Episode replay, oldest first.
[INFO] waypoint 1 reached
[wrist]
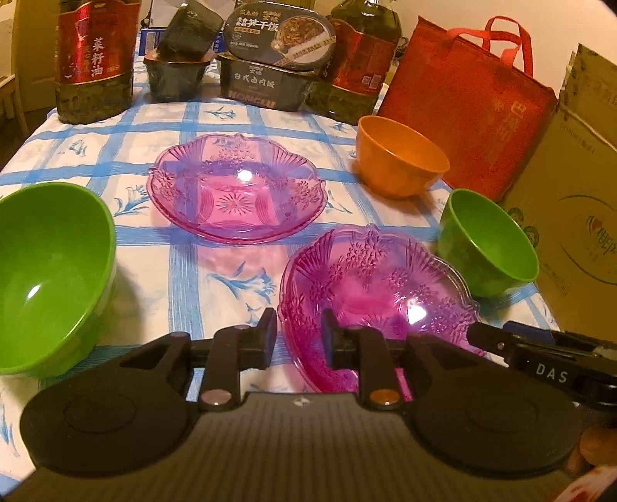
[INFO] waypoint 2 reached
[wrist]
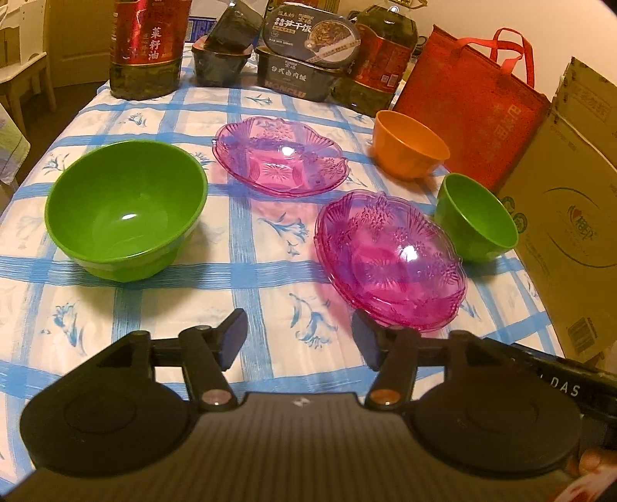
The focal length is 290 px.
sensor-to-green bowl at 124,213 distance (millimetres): 254
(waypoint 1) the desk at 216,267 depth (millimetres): 240
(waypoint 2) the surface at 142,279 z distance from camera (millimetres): 214
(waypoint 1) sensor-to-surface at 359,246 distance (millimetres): 259
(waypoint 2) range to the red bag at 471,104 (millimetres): 473
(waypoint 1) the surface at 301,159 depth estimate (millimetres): 325
